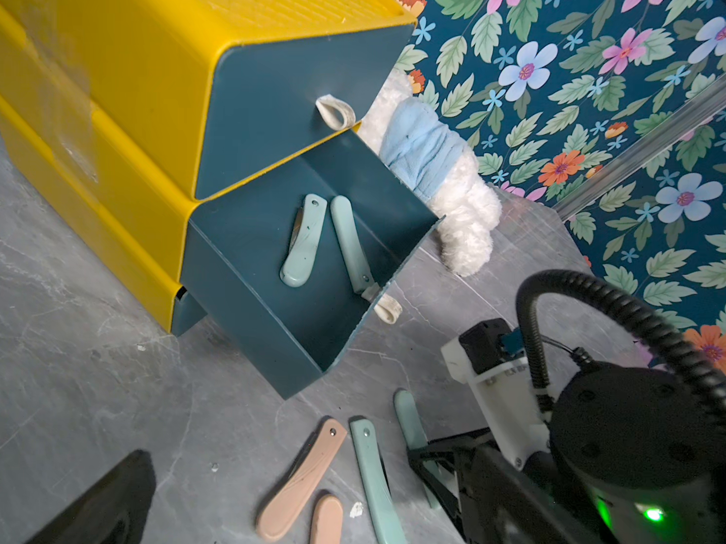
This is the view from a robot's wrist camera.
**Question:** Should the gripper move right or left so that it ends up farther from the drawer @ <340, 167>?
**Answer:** left

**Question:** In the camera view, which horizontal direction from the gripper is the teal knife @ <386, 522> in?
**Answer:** right

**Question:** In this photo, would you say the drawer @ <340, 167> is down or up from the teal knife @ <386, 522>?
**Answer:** up

